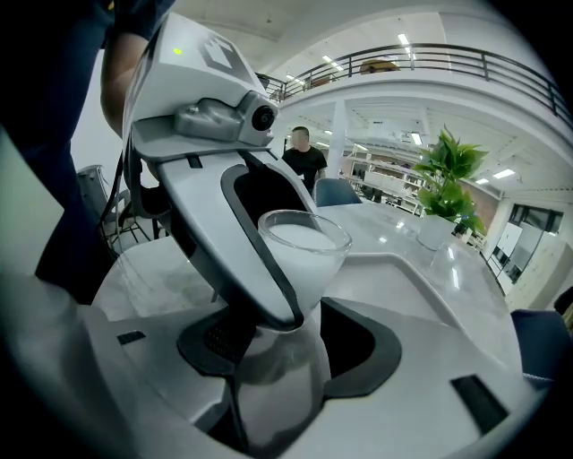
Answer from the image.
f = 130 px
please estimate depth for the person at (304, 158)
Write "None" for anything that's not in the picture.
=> Maybe 1.42 metres.
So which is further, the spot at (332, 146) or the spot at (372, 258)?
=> The spot at (332, 146) is farther.
